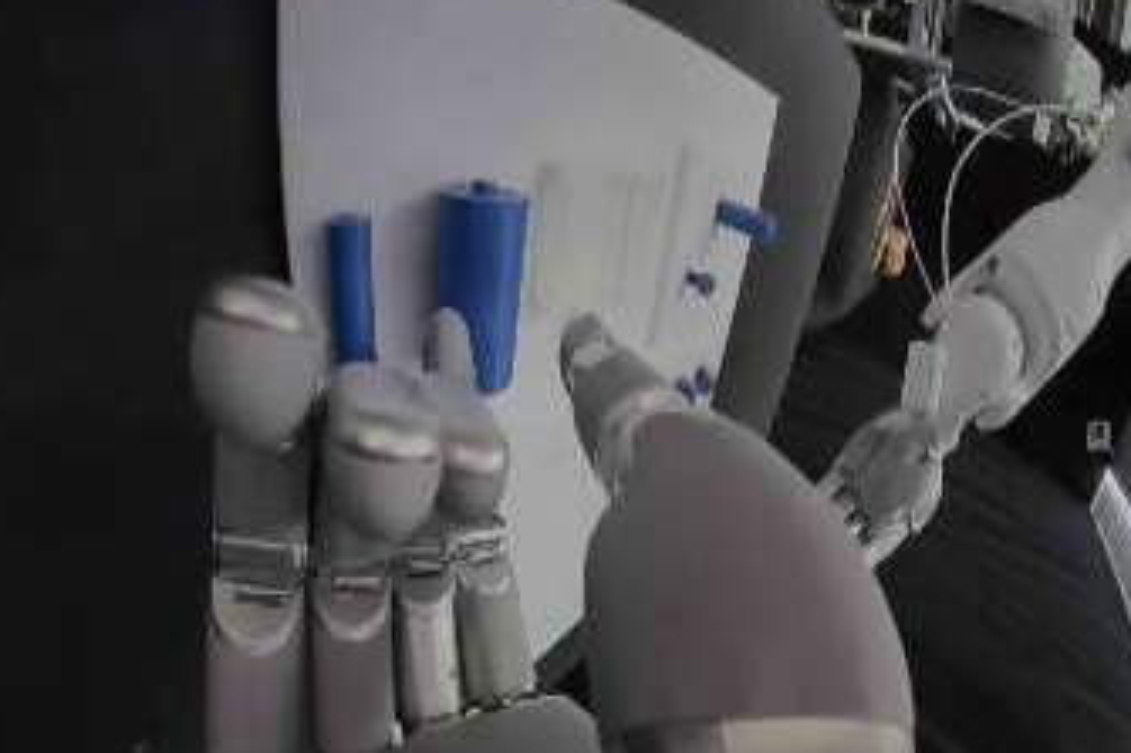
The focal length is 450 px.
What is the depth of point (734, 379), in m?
0.490
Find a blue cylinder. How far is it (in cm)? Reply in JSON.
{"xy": [481, 224], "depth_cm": 14.2}
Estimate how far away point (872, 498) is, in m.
0.335
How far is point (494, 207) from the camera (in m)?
0.139
